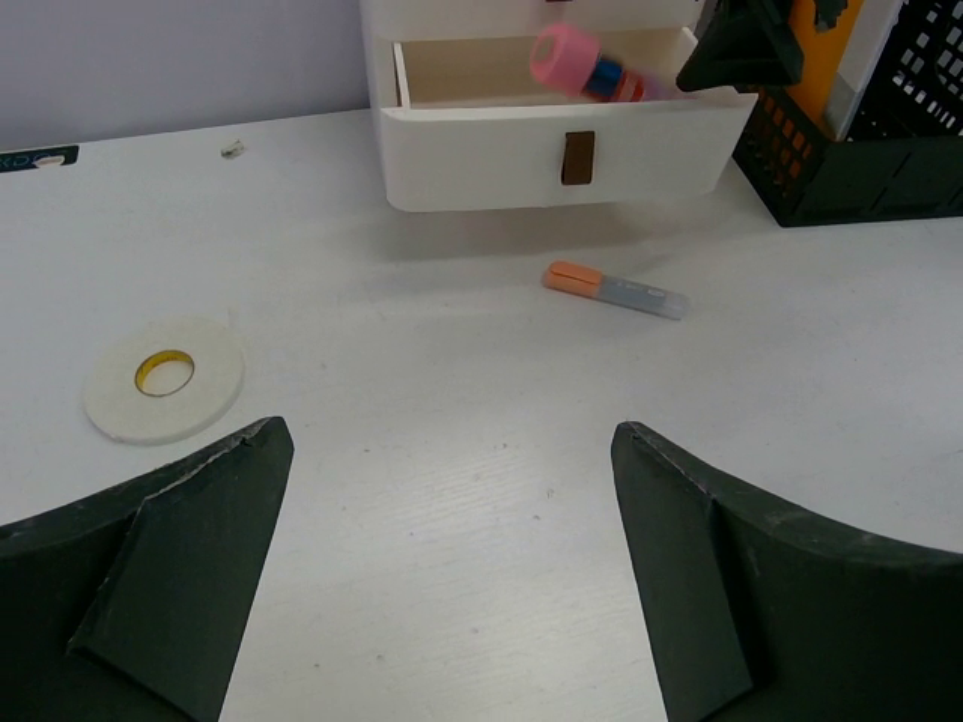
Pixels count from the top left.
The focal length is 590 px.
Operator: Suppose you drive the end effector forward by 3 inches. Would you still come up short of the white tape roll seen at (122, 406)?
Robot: Yes
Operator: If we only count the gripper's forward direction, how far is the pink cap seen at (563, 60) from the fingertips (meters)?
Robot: ~0.351 meters
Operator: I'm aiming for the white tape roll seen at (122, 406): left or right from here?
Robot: Left
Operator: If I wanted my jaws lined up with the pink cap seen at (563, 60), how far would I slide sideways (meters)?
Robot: Right 0.069 meters
